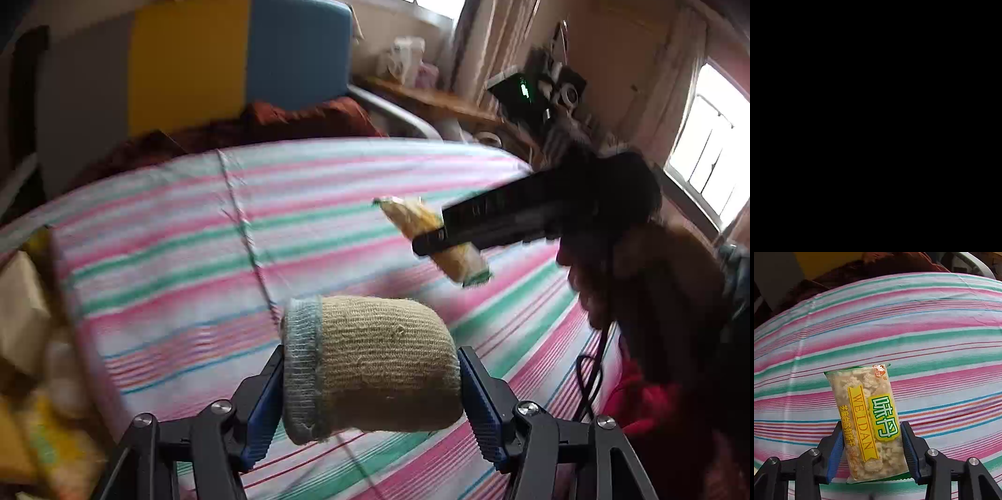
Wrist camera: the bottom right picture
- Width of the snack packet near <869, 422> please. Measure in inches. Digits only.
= 1.6
